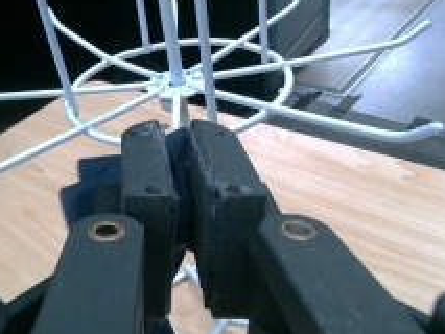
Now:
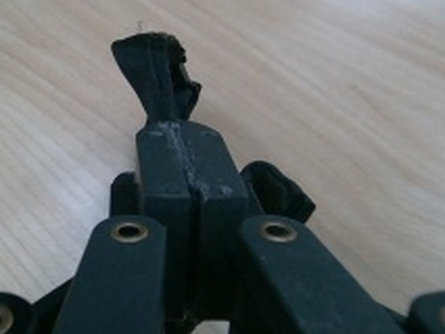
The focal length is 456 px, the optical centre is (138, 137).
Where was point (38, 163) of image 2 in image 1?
out of view
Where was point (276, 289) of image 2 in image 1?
on the gripper
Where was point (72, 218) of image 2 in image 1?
out of view
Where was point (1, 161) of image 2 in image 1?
out of view
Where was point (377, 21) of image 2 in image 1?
hidden
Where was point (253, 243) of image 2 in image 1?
on the gripper
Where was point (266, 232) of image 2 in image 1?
on the gripper
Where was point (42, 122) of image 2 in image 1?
out of view
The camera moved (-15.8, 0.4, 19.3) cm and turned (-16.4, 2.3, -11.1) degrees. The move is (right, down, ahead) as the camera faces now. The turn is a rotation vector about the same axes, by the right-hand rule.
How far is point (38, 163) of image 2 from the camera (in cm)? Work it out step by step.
In image 1: out of view, so can't triangulate
Estimated depth ≈ 18.8 cm
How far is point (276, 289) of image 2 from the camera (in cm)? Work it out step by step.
In image 1: it moves with the camera, so can't triangulate
Estimated depth ≈ 6.0 cm
